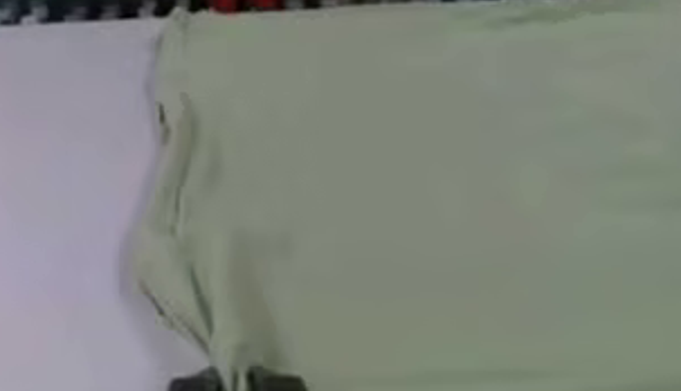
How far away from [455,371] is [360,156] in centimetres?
14.2

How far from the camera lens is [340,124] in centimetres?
42.1

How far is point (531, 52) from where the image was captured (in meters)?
0.512

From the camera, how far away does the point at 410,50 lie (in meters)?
0.516

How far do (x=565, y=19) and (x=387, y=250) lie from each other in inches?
12.50

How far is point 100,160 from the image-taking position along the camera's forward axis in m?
0.392

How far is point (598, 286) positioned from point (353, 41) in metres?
0.273

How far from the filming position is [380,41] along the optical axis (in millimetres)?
527

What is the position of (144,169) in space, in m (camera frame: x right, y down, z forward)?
(-0.104, -0.014, 0.385)

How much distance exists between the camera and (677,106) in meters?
0.443

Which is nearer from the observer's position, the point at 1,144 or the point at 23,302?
the point at 23,302

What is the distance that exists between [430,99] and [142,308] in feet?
0.751

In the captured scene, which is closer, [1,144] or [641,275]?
[641,275]

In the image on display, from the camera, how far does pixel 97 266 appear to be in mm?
310

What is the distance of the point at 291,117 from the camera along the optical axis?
429 millimetres

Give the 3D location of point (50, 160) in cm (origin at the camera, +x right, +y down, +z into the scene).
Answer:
(-16.1, -2.0, 39.1)

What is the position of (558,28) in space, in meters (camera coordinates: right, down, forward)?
(0.145, -0.115, 0.551)

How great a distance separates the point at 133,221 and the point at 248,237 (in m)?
0.062

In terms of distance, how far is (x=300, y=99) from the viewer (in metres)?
0.450

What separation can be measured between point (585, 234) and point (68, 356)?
0.217m
